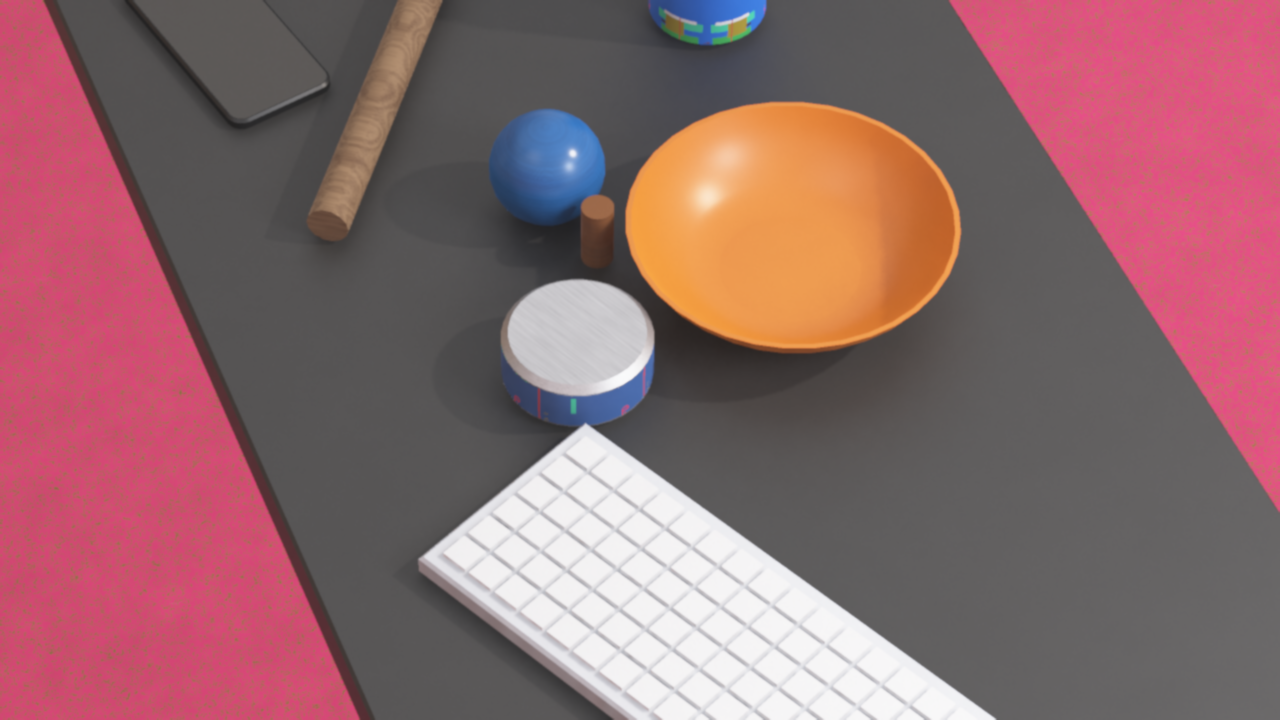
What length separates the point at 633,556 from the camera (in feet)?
7.106

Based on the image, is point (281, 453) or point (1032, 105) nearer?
point (281, 453)

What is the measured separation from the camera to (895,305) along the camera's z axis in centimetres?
228.2

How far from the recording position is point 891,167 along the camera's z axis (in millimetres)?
2335

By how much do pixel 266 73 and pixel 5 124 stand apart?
4.097 feet

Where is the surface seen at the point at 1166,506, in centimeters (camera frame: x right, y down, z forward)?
(28.7, 8.0, 221.1)

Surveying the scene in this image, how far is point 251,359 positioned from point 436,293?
4.48 inches

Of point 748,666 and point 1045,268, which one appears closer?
point 748,666

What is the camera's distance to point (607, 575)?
215.6 cm

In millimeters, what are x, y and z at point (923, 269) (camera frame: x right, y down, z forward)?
(160, -51, 2292)

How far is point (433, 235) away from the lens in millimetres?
2335

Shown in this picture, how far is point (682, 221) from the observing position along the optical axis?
2.325m

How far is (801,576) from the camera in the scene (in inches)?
85.67

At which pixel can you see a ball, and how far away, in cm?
(546,166), 229.1 cm

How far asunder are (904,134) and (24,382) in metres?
1.231

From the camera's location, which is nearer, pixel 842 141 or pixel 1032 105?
pixel 842 141

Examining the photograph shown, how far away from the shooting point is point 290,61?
2.414m

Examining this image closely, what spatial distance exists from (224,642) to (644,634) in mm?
1160

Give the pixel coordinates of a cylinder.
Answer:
(597, 231)
